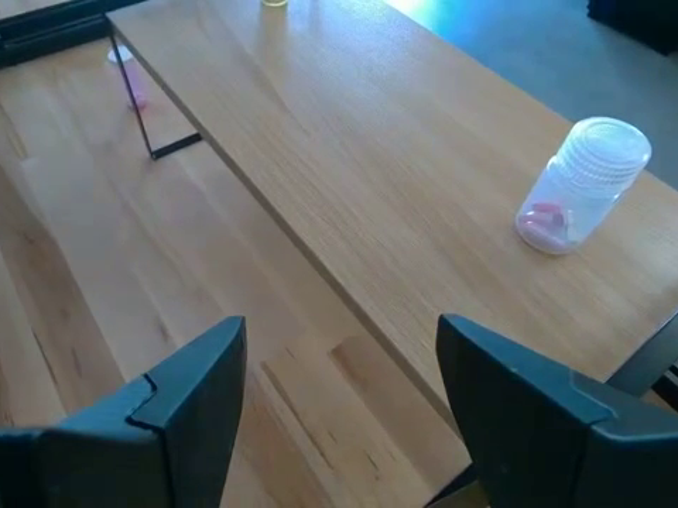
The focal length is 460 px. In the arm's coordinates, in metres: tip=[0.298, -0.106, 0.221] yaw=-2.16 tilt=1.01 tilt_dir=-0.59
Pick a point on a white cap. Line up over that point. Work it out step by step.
White cap: at (605, 150)
Spot straight below the gripper: (322, 501)
Error right in the picture ≈ 0.116 m
Error up in the picture ≈ 0.100 m
Picture right, in the arm's axes = (cos(yaw), sin(yaw)) = (cos(-2.16), sin(-2.16)) = (-0.556, -0.831)
Picture up, in the arm's axes = (-sin(yaw), cos(yaw)) = (0.831, -0.556)
Move = error right × picture right + error up × picture up = 0.116 × (-0.556, -0.831) + 0.100 × (0.831, -0.556) = (0.019, -0.152) m
Goal = tip + move = (0.298, -0.106) + (0.019, -0.152) = (0.317, -0.258) m
Distance to move = √(0.019² + (-0.152)²) = 0.153 m
Lined up already (within 0.02 m)? 0.153 ≥ 0.02, so no
